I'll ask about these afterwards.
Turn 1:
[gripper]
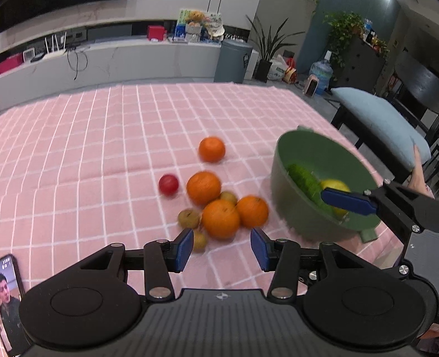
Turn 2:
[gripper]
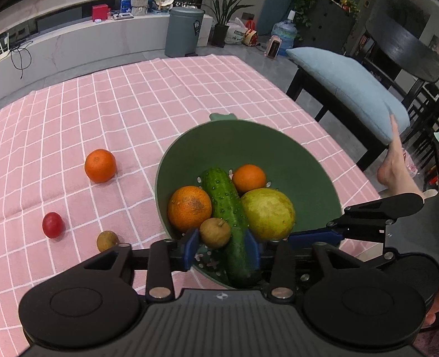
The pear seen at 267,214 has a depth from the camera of 20 cm.
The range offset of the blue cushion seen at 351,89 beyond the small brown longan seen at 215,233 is 30 cm.
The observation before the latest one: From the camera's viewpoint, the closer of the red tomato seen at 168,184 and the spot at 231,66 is the red tomato seen at 168,184.
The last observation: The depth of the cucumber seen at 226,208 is 19 cm.
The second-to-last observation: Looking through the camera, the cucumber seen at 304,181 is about 28 cm away.
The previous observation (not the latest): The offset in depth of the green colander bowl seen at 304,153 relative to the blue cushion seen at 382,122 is -18 cm.
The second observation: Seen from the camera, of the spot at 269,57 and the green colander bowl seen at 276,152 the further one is the spot at 269,57.
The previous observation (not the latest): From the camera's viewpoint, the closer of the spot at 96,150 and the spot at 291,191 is the spot at 291,191.
